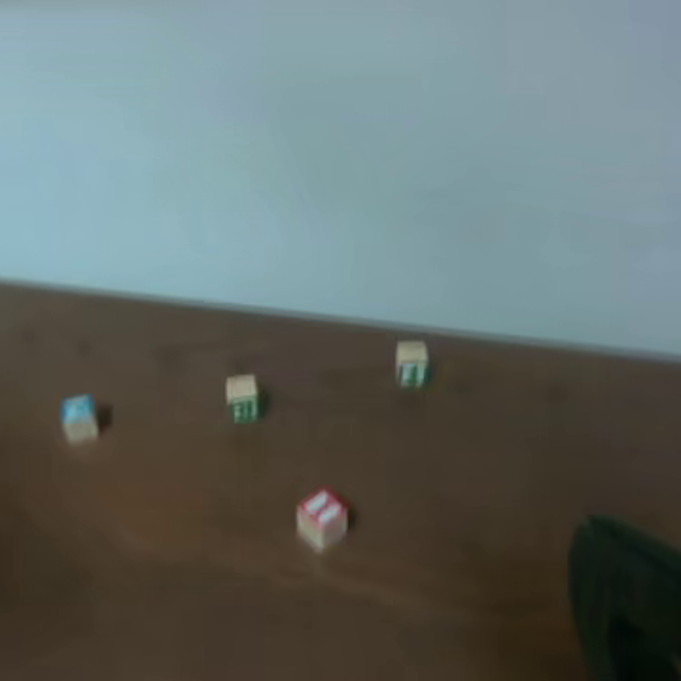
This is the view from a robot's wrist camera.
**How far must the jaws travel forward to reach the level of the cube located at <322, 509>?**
About 0.322 meters

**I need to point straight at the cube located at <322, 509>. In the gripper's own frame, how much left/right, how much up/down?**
0.049 meters to the right, 0.261 meters down

